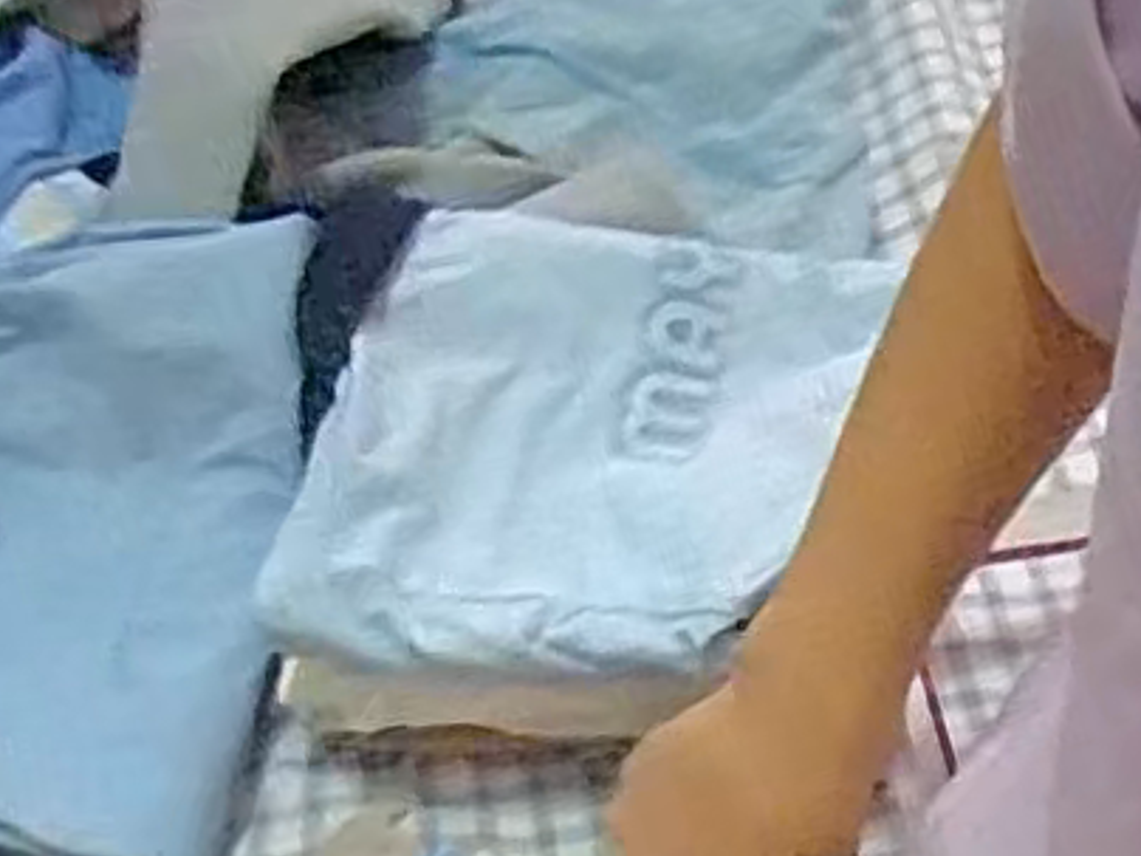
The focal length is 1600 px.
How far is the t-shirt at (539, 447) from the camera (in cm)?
51.0
